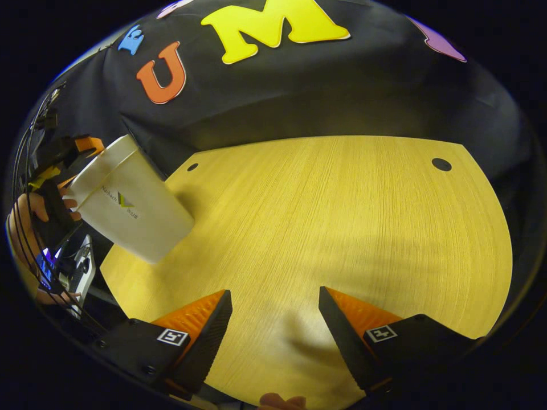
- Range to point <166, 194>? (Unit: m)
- 0.336 metres.
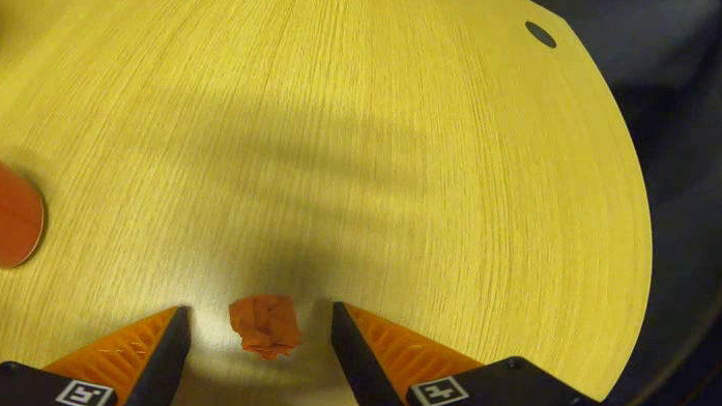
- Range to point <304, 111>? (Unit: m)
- 0.201 metres.
